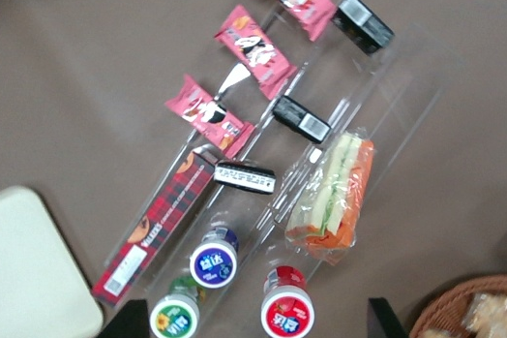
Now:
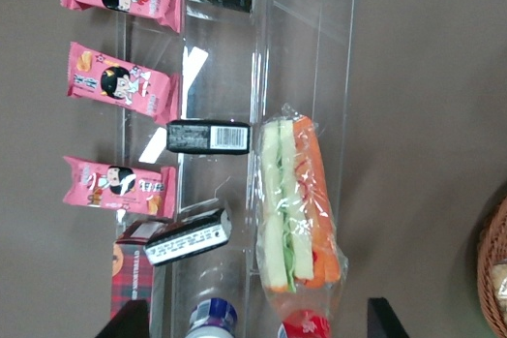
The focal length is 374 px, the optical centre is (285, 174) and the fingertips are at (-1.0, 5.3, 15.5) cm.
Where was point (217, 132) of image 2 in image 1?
[309, 119]
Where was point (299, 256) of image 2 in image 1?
[333, 218]
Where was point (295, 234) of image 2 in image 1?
[336, 205]
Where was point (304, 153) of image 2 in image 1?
[361, 163]
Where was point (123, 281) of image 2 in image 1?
[180, 180]
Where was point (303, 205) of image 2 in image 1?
[347, 192]
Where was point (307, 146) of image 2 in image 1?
[364, 160]
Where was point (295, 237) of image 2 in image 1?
[335, 207]
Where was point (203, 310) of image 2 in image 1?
[221, 232]
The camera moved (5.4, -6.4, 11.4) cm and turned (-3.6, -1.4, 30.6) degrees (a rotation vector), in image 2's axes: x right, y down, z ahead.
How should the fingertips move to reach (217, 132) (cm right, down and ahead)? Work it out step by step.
In image 1: (309, 119)
Lens distortion: small
Corrected for the turn = (309, 119) rotated by (3.6, 1.4, -30.6) degrees = (280, 89)
Shift in x = 280 - 217 = 63 px
Pixels from centre = 280 - 285 = -5 px
Depth = (focal length * move right - pixels from centre * move ahead) / shift = (374 * 5.4 - (-5) * 11.4) / 63 = (2019.6 - (-57)) / 63 = 2076.6 / 63 = 33.0 cm
Right of the camera = (x - centre x) * depth / focal length = (217 - 285) * 33.0 / 374 = -6.0 cm
Down from the camera = (y - centre y) * depth / focal length = (132 - 174) * 33.0 / 374 = -3.7 cm
From the fingertips = (right, down, depth) - fingertips = (-6.0, -3.7, 33.0) - (-1.0, 5.3, 15.5) = (-5.0, -9.0, 17.5) cm
Would the fingertips close on that exact spot? no
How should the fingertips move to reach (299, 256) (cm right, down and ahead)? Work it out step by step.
In image 1: (333, 218)
Lens distortion: small
Corrected for the turn = (333, 218) rotated by (3.6, 1.4, -30.6) degrees = (351, 163)
Shift in y = 163 - 256 = -93 px
Pixels from centre = 163 - 174 = -11 px
Depth = (focal length * move down - pixels from centre * move ahead) / shift = (374 * (-6.4) - (-11) * 11.4) / (-93) = (-2393.6 - (-125.4)) / (-93) = -2268.2 / (-93) = 24.4 cm
Right of the camera = (x - centre x) * depth / focal length = (299 - 285) * 24.4 / 374 = 0.9 cm
Down from the camera = (y - centre y) * depth / focal length = (256 - 174) * 24.4 / 374 = 5.3 cm
From the fingertips = (right, down, depth) - fingertips = (0.9, 5.3, 24.4) - (-1.0, 5.3, 15.5) = (1.9, 0.0, 8.9) cm
Would the fingertips close on that exact spot? no
